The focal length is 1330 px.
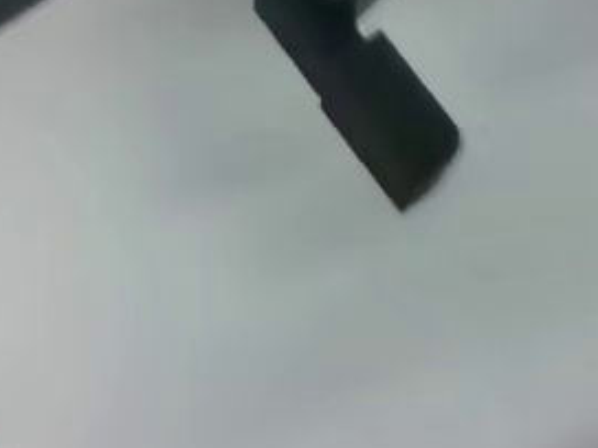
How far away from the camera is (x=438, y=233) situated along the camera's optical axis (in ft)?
0.895

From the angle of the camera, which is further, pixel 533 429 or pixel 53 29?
pixel 53 29

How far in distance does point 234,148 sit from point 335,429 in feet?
0.226

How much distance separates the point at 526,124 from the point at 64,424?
0.115 meters

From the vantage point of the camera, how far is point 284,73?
0.980 feet

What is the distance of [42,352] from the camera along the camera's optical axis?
28.8 cm

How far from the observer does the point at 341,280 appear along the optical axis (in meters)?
0.275

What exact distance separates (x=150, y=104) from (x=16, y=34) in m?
0.044

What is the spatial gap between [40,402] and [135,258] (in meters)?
0.036

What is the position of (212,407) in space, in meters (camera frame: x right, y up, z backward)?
(-0.018, -0.037, -0.272)

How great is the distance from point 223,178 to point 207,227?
1.2 cm

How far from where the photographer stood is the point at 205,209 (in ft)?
0.953

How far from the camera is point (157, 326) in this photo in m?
0.283

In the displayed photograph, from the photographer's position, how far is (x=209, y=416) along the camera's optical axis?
27.1 cm

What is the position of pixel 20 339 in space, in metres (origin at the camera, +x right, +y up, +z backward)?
(-0.060, -0.025, -0.290)

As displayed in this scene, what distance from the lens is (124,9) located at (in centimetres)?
31.8

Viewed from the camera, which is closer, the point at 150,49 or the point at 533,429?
the point at 533,429

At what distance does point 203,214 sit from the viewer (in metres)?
0.290

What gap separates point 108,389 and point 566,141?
0.108 m

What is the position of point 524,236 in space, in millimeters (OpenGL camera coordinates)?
(45, -2, -268)
